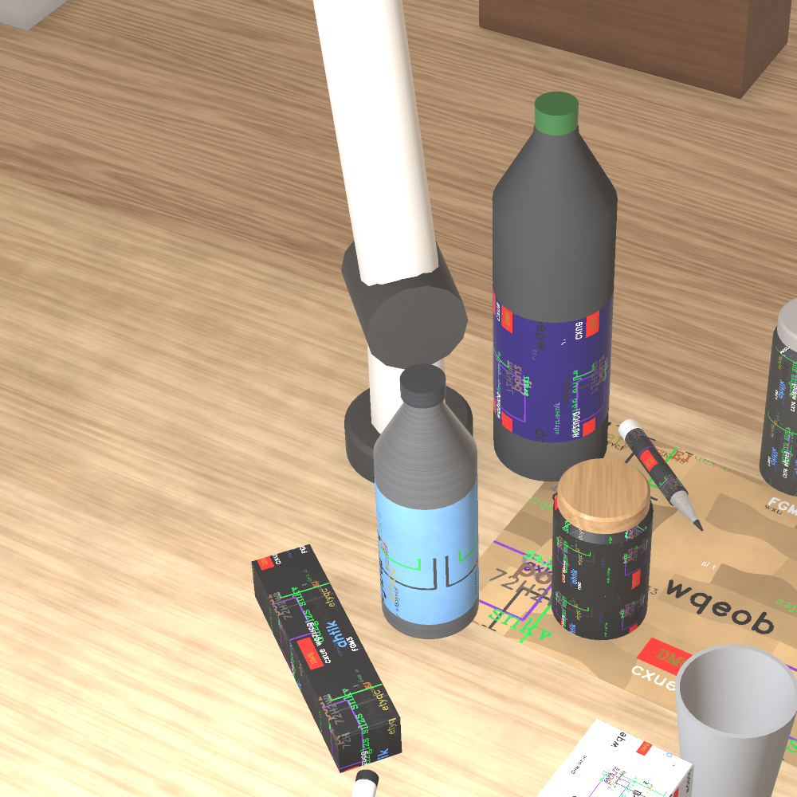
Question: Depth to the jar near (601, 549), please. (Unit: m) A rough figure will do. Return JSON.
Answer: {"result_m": 1.4}

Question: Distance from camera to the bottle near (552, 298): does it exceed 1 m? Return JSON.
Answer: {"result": true}

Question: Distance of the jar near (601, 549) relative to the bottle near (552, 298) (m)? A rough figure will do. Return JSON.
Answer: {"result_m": 0.2}

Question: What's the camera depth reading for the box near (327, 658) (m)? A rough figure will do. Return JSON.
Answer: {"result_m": 1.4}

